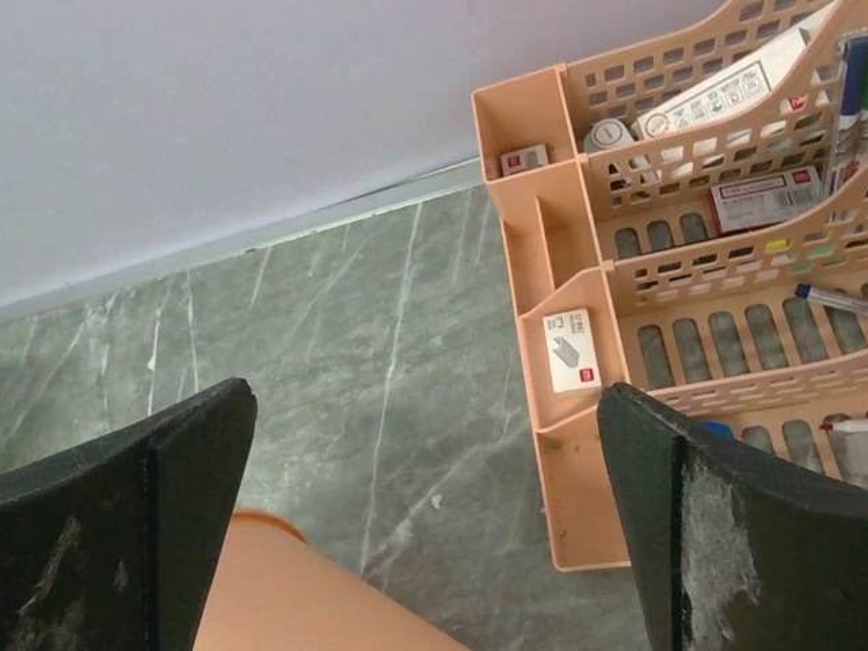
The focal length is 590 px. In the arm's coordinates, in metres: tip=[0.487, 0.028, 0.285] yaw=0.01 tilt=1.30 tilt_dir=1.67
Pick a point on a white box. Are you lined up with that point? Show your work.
White box: pixel (574, 369)
Spot straight below the gripper: (558, 509)
Error right in the picture ≈ 0.019 m
Error up in the picture ≈ 0.083 m
Picture right, in the arm's axes = (cos(yaw), sin(yaw)) = (cos(0.01), sin(0.01)) = (1.000, 0.010)
Picture up, in the arm's axes = (-sin(yaw), cos(yaw)) = (-0.010, 1.000)
Move = error right × picture right + error up × picture up = 0.019 × (1.000, 0.010) + 0.083 × (-0.010, 1.000) = (0.018, 0.083) m
Goal = tip + move = (0.487, 0.028) + (0.018, 0.083) = (0.505, 0.111) m
Distance to move = √(0.018² + 0.083²) = 0.085 m
Lined up (within 0.02 m)? 0.085 ≥ 0.02, so no
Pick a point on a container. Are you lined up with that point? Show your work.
Container: pixel (286, 606)
Spot straight below the gripper: (558, 509)
Error right in the picture ≈ -0.097 m
Error up in the picture ≈ -0.053 m
Picture right, in the arm's axes = (cos(yaw), sin(yaw)) = (cos(0.01), sin(0.01)) = (1.000, 0.010)
Picture up, in the arm's axes = (-sin(yaw), cos(yaw)) = (-0.010, 1.000)
Move = error right × picture right + error up × picture up = -0.097 × (1.000, 0.010) + (-0.053) × (-0.010, 1.000) = (-0.096, -0.054) m
Goal = tip + move = (0.487, 0.028) + (-0.096, -0.054) = (0.391, -0.026) m
Distance to move = √((-0.096)² + (-0.054)²) = 0.110 m
Lined up (within 0.02 m)? 0.110 ≥ 0.02, so no
